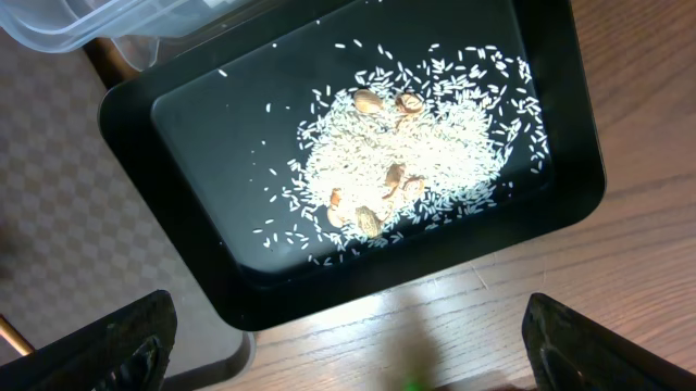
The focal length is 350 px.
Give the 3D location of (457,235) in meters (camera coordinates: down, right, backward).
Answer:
(0.030, 0.083, -0.258)

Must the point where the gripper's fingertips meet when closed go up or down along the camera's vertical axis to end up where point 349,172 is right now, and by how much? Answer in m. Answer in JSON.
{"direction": "up", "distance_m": 0.050}

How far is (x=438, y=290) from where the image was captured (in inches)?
11.42

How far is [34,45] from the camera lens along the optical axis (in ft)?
0.454

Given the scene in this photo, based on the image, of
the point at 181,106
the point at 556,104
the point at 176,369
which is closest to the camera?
the point at 556,104

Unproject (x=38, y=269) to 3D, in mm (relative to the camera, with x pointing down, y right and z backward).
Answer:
(63, -254, -291)

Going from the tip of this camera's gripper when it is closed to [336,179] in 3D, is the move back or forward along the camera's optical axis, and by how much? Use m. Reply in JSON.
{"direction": "forward", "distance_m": 0.158}

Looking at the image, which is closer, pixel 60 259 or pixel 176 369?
pixel 60 259

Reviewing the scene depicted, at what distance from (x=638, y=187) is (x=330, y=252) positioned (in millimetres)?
232

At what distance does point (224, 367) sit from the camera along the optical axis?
319mm

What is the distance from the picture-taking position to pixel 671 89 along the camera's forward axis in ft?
0.755

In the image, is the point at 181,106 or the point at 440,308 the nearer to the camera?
the point at 181,106

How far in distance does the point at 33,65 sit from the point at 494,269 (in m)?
0.364

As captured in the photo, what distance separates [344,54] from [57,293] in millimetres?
310

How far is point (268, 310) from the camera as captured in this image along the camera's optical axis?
0.890 feet

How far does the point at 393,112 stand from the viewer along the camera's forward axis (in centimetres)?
23.7

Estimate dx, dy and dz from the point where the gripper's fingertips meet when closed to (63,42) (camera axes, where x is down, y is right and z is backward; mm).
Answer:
(-95, -111, -43)

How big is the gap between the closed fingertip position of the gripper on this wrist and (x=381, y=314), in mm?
219

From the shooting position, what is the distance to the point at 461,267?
282 millimetres

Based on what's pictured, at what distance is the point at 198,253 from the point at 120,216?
3.04 inches

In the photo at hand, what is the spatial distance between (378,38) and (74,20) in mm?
158

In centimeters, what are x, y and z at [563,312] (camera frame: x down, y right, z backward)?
(2.7, 5.0, -8.0)

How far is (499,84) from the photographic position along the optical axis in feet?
0.755

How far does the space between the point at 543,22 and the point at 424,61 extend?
69 millimetres

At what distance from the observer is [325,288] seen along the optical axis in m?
0.267

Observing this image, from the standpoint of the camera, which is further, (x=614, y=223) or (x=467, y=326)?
(x=467, y=326)

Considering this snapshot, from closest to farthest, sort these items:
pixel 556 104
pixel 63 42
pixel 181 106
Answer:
1. pixel 63 42
2. pixel 556 104
3. pixel 181 106
